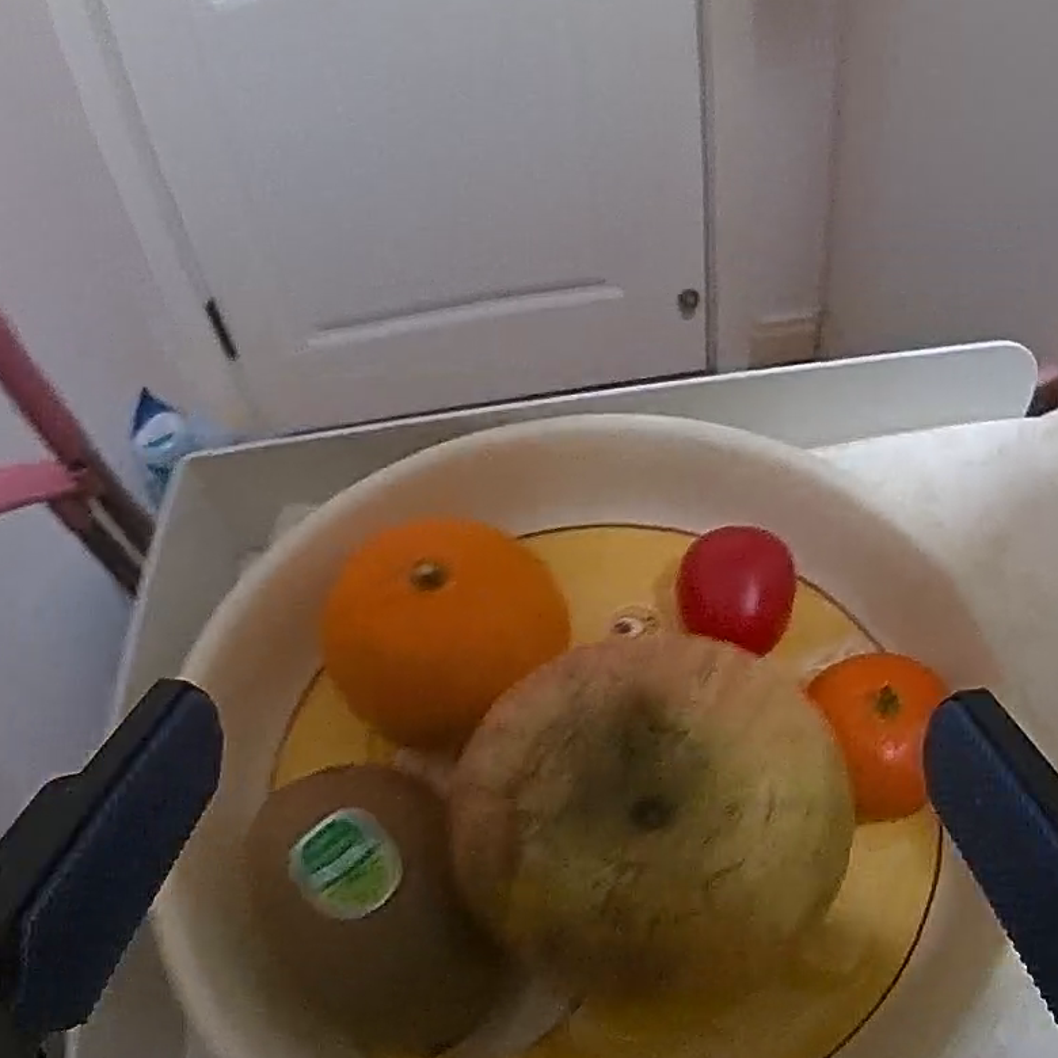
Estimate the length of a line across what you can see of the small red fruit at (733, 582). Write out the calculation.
Actual size: about 2.9 cm
Edges: (680, 566), (793, 602)
Apparent size = sqrt((793 - 680)^2 + (602 - 566)^2) = 119 px
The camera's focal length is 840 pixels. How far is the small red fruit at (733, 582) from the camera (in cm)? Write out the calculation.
Depth = focal length * actual size / apparent size = 840 * 2.9 / 119 = 20.5 cm
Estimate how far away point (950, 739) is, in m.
0.10
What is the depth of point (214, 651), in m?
0.18
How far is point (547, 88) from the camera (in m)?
1.00
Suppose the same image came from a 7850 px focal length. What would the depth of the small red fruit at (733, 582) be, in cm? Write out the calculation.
Depth = focal length * actual size / apparent size = 7850 * 2.9 / 119 = 191.3 cm
